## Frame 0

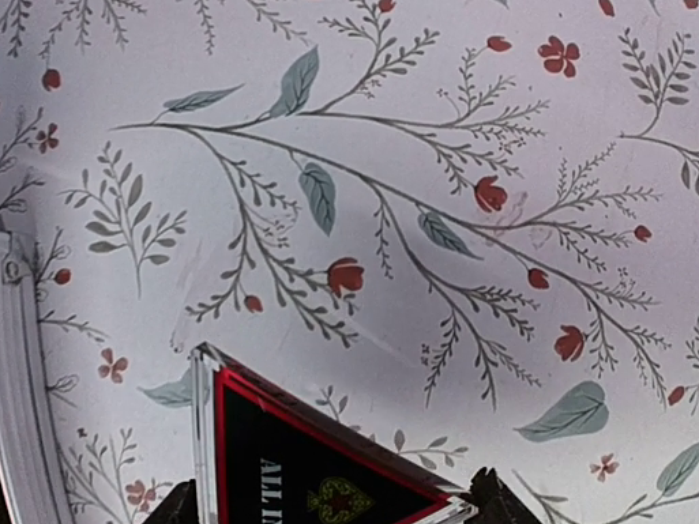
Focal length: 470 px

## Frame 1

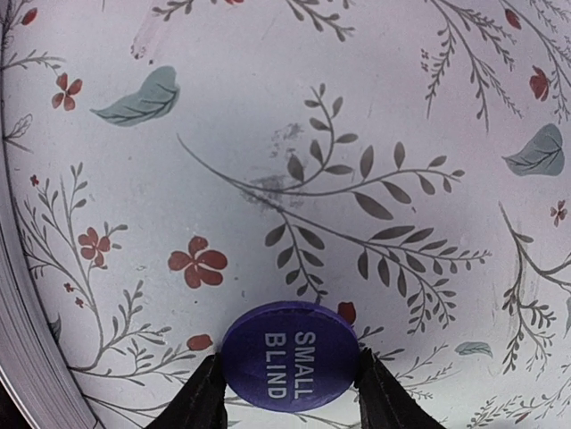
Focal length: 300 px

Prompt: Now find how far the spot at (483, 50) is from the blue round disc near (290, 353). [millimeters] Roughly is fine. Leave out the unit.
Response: 113

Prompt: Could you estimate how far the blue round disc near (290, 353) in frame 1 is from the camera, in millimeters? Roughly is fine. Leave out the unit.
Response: 87

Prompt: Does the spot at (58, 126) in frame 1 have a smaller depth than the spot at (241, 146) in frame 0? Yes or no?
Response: Yes.

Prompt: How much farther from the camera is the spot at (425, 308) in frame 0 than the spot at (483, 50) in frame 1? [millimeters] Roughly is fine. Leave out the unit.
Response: 71

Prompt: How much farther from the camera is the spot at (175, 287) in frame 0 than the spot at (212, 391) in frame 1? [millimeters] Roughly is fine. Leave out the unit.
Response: 71

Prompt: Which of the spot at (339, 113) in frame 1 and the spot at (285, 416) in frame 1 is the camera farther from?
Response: spot at (285, 416) in frame 1

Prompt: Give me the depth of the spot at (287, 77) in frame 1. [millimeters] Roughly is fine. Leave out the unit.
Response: 74

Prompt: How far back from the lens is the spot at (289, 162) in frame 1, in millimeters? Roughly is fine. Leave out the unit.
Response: 79

